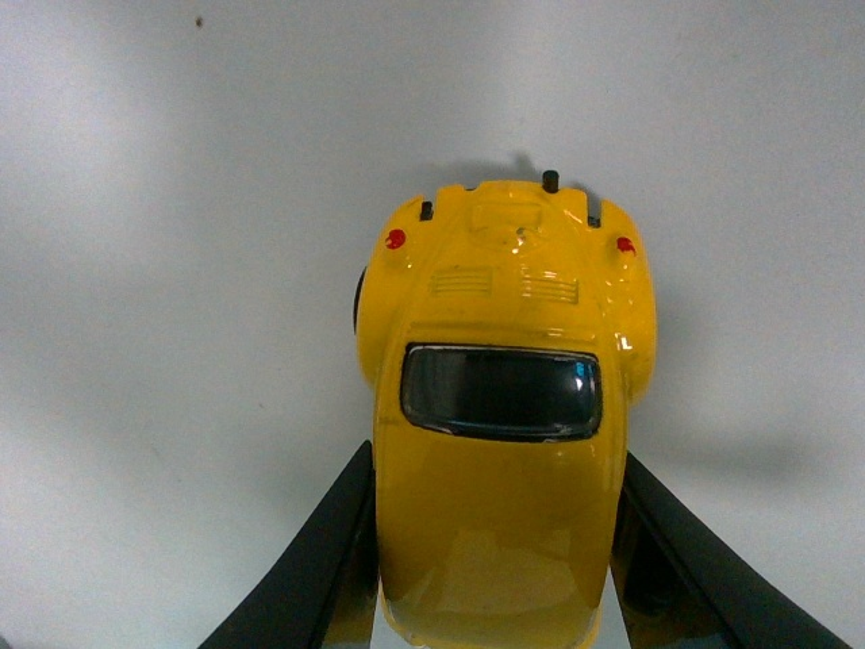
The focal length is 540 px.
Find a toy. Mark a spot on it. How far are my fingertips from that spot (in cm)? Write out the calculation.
Where the fingertips would meet: pixel (479, 446), depth ~ 10.2 cm
Toy: pixel (506, 304), depth ~ 7.1 cm
Forward = object depth - fingertip depth = 7.1 - 10.2 = -3.1 cm
Right of the fingertips ~ 0.1 cm
Down from the fingertips ~ -2.5 cm
Distance = sqrt(forward**2 + right**2 + down**2) = sqrt((-3.1)**2 + 0.1**2 + (-2.5)**2) = 4.0 cm
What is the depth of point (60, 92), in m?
0.099
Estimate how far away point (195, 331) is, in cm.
12.1
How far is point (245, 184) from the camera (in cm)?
10.1
